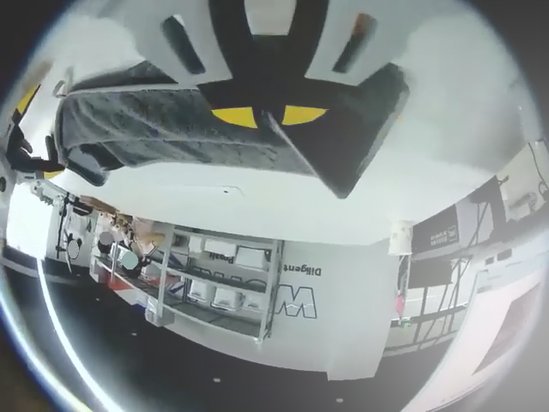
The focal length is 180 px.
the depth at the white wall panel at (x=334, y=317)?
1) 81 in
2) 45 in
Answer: 1
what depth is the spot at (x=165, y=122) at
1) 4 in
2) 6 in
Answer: 2
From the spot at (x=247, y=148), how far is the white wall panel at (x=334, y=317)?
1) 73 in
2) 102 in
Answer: 2
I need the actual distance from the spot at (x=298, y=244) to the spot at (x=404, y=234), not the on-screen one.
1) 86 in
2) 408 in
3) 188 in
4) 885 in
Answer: 1
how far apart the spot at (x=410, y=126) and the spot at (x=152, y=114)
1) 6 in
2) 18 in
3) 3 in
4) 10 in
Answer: 4
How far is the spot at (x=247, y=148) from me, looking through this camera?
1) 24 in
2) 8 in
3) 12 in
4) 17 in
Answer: 2
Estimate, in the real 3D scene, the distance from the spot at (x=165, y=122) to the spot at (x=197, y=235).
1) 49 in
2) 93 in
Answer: 2
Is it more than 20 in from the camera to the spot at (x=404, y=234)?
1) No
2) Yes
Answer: 1
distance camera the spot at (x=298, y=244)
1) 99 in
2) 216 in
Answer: 1
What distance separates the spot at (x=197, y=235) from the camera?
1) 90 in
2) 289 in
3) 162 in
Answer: 1
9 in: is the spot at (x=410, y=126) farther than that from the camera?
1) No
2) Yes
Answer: 1
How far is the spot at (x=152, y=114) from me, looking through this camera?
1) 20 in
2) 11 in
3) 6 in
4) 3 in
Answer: 3
